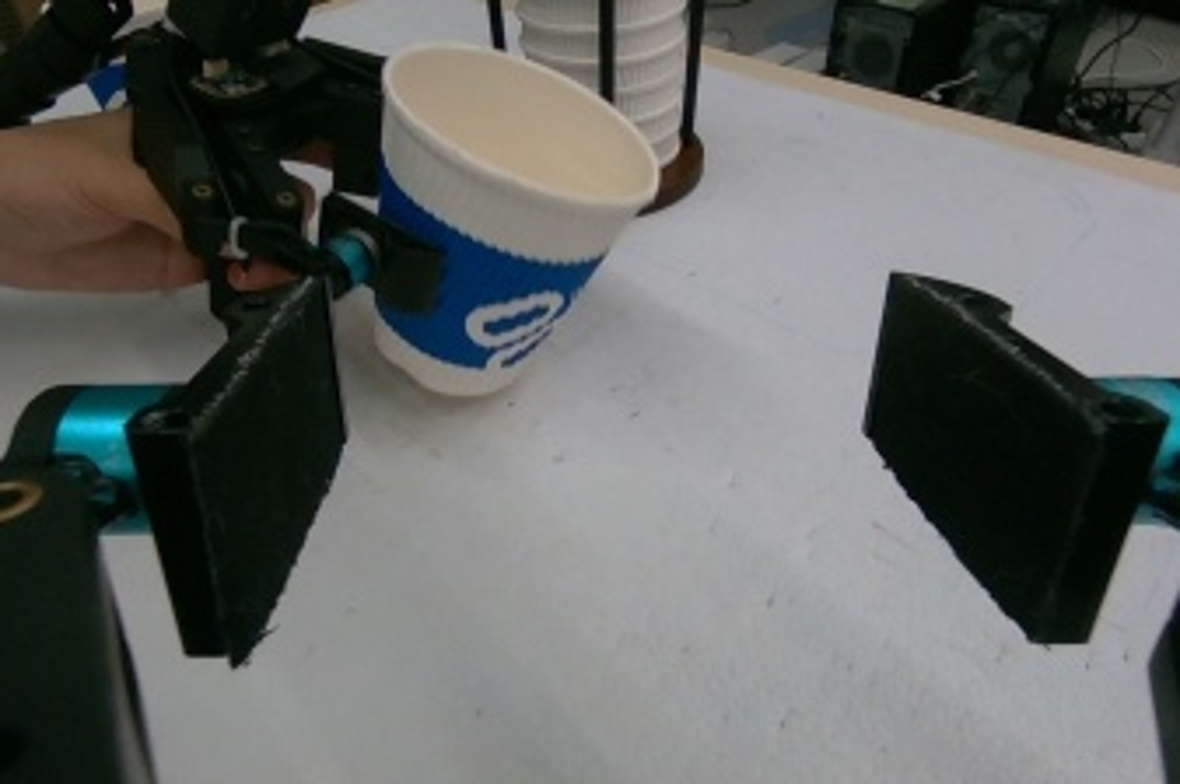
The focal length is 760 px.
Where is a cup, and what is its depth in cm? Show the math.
Pixel: (498, 113)
Opposite edges: (513, 378), (521, 59)
Size in pixels = √((521 − 513)² + (378 − 59)²) = 319 px
True size ≈ 10.5 cm
Distance = focal length × true size ÷ size in pixels = 760 × 10.5 ÷ 319 = 25.0 cm
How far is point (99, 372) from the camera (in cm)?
30.3
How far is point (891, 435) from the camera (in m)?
0.106
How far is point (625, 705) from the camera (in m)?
0.189
